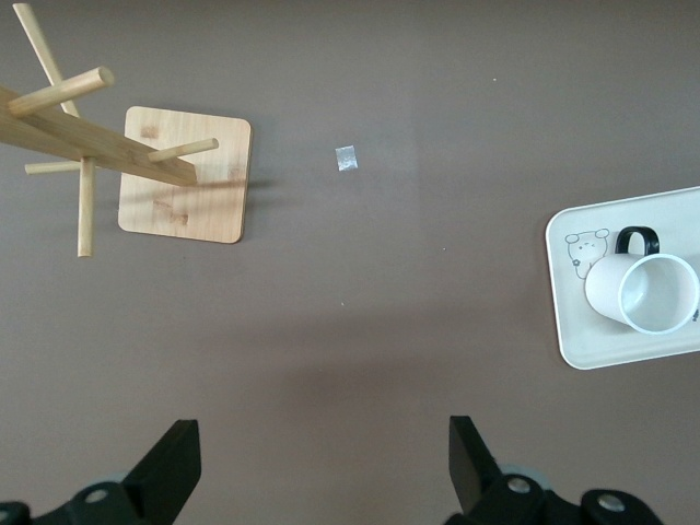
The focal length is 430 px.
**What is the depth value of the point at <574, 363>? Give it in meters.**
About 0.573 m.

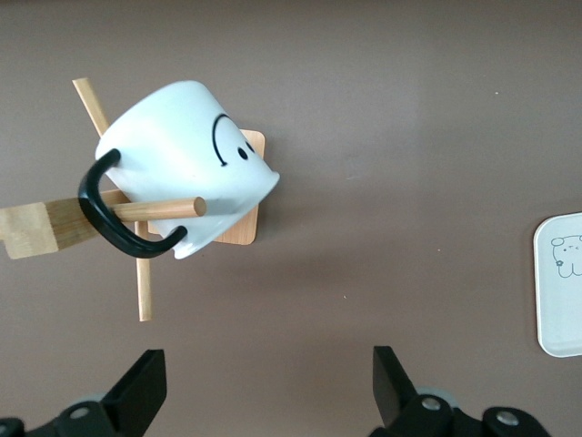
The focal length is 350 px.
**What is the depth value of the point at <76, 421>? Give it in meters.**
About 0.099 m.

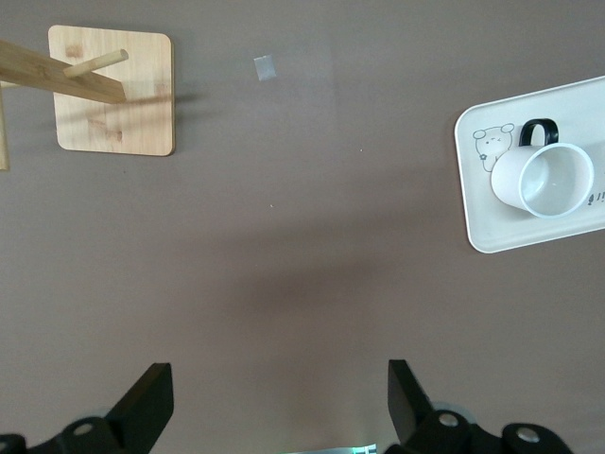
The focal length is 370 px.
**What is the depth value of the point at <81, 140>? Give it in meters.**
About 0.513 m.

